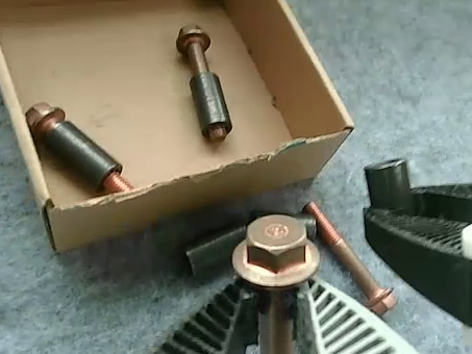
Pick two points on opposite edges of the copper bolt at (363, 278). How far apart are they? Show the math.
Physical span ~ 5.9 cm
Endpoints: (318, 229), (390, 308)
Apparent span = sqrt((390 - 318)**2 + (308 - 229)**2) = 107 px
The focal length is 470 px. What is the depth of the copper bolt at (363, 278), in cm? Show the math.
Depth = focal length * physical span / apparent span = 470 * 5.9 / 107 = 25.9 cm
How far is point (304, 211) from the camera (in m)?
0.275
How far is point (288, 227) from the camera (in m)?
0.121
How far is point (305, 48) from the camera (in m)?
0.263
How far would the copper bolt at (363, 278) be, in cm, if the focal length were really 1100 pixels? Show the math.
Depth = focal length * physical span / apparent span = 1100 * 5.9 / 107 = 60.7 cm
